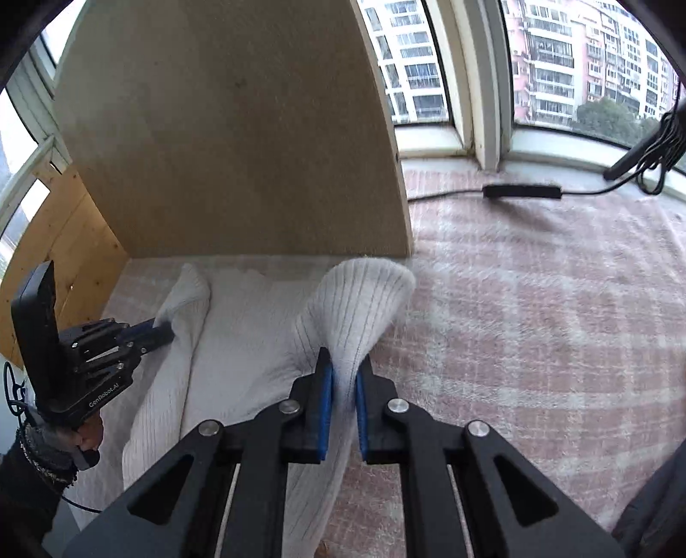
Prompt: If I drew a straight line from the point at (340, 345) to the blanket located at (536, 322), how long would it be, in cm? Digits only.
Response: 11.9

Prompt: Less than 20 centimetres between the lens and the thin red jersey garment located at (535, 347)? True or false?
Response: no thin red jersey garment in view

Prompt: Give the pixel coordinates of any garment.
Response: (240, 344)

